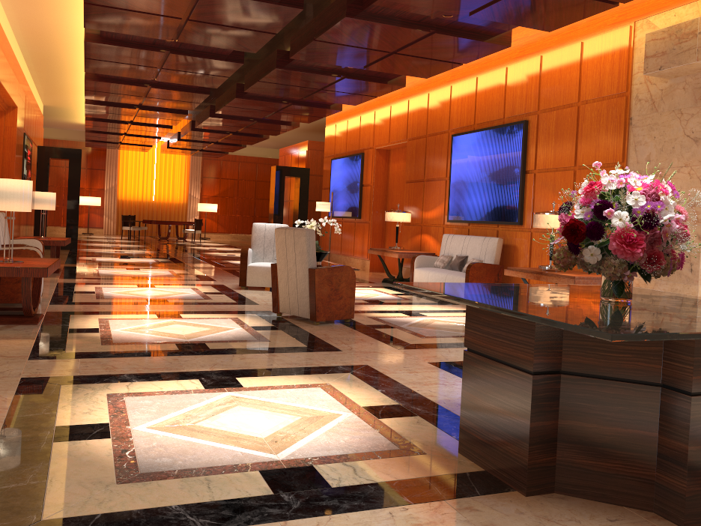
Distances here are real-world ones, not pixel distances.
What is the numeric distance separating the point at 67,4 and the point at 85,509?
9779 mm

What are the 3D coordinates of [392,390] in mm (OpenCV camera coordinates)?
(265, 804, 4253)

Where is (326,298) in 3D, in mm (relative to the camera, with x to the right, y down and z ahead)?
(-236, 354, 6685)

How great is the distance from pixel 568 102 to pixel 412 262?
11.7ft

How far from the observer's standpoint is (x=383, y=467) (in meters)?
2.90

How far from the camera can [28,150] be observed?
49.2ft

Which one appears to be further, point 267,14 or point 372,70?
point 372,70

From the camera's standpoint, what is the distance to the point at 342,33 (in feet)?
25.5

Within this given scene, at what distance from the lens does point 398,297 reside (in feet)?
31.6

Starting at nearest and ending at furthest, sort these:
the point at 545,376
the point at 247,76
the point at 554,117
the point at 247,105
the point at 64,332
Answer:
the point at 545,376, the point at 64,332, the point at 554,117, the point at 247,76, the point at 247,105

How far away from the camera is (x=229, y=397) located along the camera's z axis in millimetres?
3897

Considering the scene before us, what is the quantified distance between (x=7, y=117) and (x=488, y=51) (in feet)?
27.3

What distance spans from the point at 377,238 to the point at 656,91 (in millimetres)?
7771

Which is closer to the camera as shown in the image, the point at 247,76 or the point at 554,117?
the point at 554,117

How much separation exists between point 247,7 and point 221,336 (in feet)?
11.6

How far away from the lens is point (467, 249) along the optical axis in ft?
32.5

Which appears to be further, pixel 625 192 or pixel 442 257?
pixel 442 257

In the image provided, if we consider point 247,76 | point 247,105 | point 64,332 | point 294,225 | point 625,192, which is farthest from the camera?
point 294,225

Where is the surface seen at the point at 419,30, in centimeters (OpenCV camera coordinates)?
(78, -266, 747)

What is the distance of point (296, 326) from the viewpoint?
657 cm

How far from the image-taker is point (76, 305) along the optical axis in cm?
724

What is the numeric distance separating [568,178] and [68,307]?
19.8ft

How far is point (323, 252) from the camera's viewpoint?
8554mm
